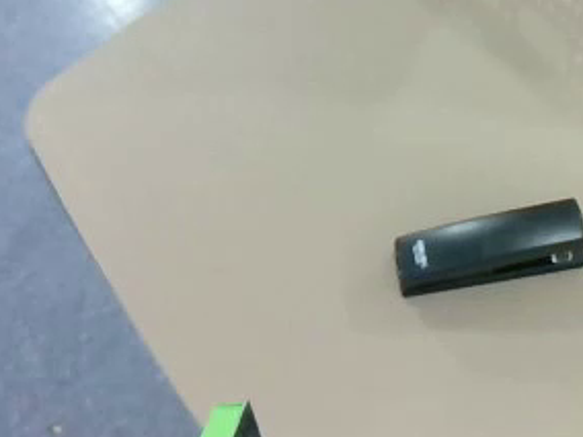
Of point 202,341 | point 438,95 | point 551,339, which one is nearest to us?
point 551,339

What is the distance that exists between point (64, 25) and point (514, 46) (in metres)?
1.52

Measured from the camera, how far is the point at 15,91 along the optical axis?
1.74 metres

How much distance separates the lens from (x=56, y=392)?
4.760 ft

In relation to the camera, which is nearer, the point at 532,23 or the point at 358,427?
the point at 358,427

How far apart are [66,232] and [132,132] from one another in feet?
3.63

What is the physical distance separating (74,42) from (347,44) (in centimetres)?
139.0

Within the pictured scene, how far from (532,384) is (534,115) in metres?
0.19

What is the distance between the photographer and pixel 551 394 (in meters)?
0.43

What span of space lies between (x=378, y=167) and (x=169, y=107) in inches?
6.42

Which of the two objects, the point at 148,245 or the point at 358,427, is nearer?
the point at 358,427

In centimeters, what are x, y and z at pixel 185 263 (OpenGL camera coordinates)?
(-7.2, -3.0, -50.0)

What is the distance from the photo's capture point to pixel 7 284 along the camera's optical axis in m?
1.56

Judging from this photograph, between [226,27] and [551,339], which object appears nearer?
[551,339]

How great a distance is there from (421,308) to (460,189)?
0.09 m

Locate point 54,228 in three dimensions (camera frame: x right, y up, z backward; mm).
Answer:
(-524, -25, -1586)

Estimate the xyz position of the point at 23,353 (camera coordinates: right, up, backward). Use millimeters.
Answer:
(-571, -284, -1492)

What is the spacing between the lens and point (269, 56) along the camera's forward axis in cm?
54.4

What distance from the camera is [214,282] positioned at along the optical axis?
1.613ft

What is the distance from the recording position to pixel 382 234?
0.48 m

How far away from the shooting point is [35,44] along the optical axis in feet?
5.86

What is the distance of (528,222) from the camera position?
0.42 metres

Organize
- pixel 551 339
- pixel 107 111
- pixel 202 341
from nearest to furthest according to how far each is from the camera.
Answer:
pixel 551 339 → pixel 202 341 → pixel 107 111
